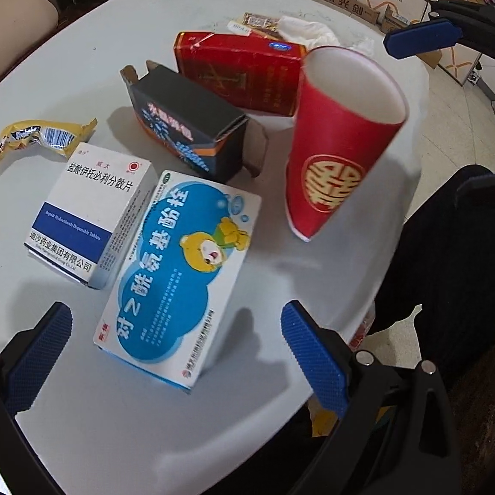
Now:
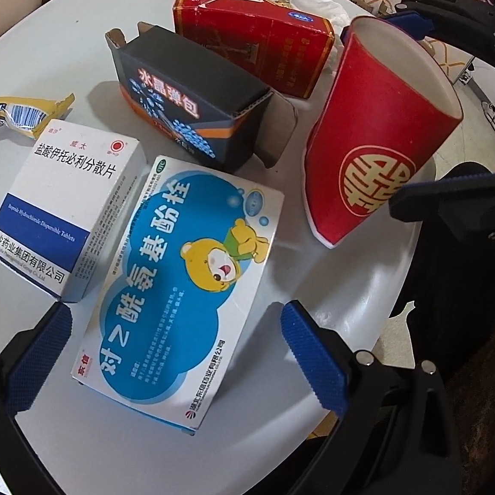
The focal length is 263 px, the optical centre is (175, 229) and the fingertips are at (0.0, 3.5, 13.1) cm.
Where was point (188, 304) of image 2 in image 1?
[185, 281]
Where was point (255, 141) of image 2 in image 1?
[242, 156]
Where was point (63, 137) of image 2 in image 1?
[90, 157]
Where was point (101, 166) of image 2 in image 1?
[121, 182]
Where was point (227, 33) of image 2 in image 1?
[218, 66]
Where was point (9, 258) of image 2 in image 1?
[46, 253]
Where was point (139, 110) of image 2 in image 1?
[151, 132]
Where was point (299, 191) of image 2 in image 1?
[280, 194]
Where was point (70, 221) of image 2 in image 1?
[96, 224]
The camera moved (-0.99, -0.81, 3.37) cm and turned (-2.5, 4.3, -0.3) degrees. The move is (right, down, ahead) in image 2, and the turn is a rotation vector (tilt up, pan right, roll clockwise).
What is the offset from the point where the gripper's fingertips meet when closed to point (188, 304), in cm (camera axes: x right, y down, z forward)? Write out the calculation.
In image 1: (185, 281)
Lens distortion: small
Without the rotation = (185, 281) rotated by (2.5, -4.3, 0.3) degrees = (165, 269)
Shift in y = 269 − 304 = -35 px
Pixels from centre = 269 − 229 = 40 px
Depth = (focal length × move down − pixels from centre × move ahead) ÷ shift = (263 × (-0.81) − 40 × 3.37) ÷ (-35) = (-213.03 − 134.8) ÷ (-35) = -347.83 ÷ (-35) = 9.9 cm
Right of the camera = (x − centre x) × depth ÷ focal length = (188 − 175) × 9.9 ÷ 263 = 0.5 cm
Down from the camera = (y − centre y) × depth ÷ focal length = (304 − 229) × 9.9 ÷ 263 = 2.8 cm
Offset = (right, down, depth) − fingertips = (0.5, 2.8, 9.9) − (0.0, 3.5, 13.1) = (0.5, -0.7, -3.2) cm
Between the fingers? maybe
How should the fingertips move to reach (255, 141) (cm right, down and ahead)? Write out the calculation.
In image 1: (242, 156)
Lens distortion: small
Without the rotation = (242, 156) rotated by (2.5, -4.3, 0.3) degrees = (222, 145)
Shift in x = 222 − 255 = -33 px
Pixels from centre = 222 − 175 = 47 px
Depth = (focal length × move right − pixels from centre × move ahead) ÷ shift = (263 × (-0.99) − 47 × 3.37) ÷ (-33) = (-260.37 − 158.39) ÷ (-33) = -418.76 ÷ (-33) = 12.7 cm
Right of the camera ≈ 4.2 cm
Down from the camera ≈ -4.6 cm
Offset = (right, down, depth) − fingertips = (4.2, -4.6, 12.7) − (0.0, 3.5, 13.1) = (4.2, -8.1, -0.4) cm
Between the fingers? no
